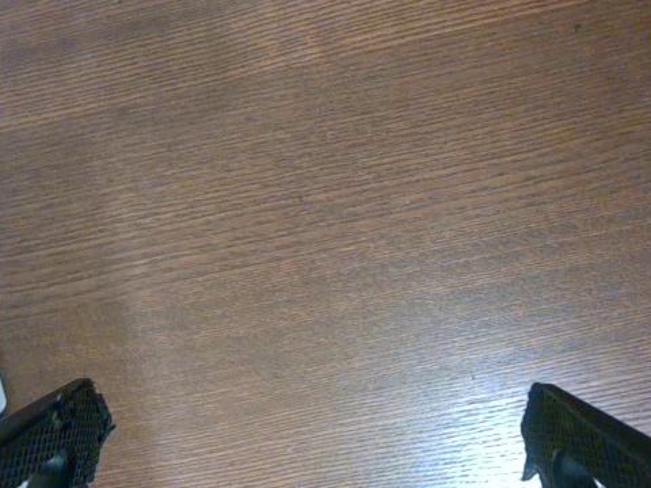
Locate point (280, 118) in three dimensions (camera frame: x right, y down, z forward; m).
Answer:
(-0.027, -0.073, 0.256)

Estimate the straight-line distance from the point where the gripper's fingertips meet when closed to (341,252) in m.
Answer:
0.162

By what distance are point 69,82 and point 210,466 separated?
246 millimetres

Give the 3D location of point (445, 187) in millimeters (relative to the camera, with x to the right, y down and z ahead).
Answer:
(68, -32, 253)

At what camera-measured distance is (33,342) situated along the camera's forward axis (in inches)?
10.20

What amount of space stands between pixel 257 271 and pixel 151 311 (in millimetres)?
68

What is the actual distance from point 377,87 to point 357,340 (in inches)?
5.77

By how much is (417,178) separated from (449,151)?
0.024 m

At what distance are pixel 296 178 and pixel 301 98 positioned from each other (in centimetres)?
4.7

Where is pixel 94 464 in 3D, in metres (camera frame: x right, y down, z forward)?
(-0.049, 0.046, 0.090)

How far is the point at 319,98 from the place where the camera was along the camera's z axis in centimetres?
25.5

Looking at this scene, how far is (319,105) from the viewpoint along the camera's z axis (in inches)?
10.05

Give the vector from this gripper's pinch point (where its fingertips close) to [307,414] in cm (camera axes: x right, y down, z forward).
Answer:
(-0.7, 6.4, 15.9)

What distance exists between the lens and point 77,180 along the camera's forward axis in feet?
0.850

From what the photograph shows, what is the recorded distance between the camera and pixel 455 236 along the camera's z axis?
0.828 ft

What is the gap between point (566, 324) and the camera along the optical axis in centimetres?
25.0

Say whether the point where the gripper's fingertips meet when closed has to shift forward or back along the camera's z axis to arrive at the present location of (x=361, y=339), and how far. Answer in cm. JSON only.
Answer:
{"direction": "forward", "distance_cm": 15.8}

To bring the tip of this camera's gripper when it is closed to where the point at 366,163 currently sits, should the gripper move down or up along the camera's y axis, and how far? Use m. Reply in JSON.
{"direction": "up", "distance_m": 0.081}

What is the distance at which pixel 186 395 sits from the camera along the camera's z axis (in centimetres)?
25.6

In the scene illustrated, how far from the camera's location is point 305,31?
0.256 meters

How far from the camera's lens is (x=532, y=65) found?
25.2 centimetres

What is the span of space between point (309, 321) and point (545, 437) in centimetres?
17.5
